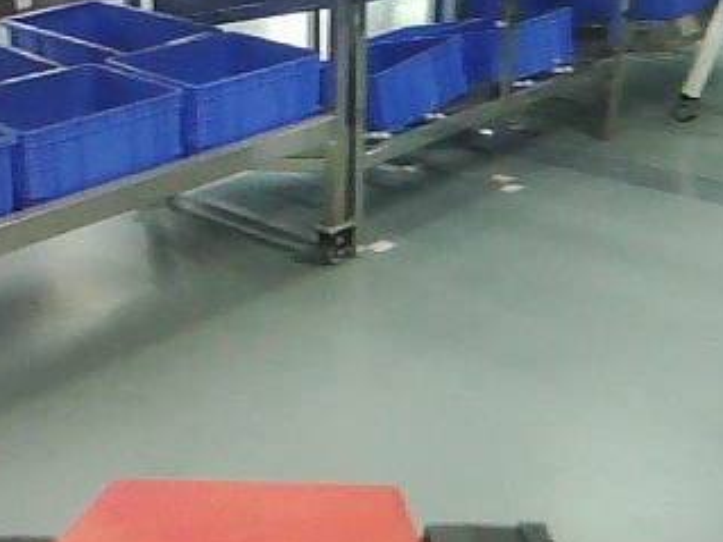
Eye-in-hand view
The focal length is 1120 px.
### which is nearer, point <177, 12> or point <152, 454>
Point <152, 454>.

### Range to point <579, 277>?
Approx. 9.1 feet.

### Which is further into the scene, point <601, 277> or point <617, 377>?
Point <601, 277>.

### Depth reading at point <694, 515>?
Approx. 6.2 feet.

### How far is point <529, 252> from me, looking through this camera?
Approx. 9.6 feet.

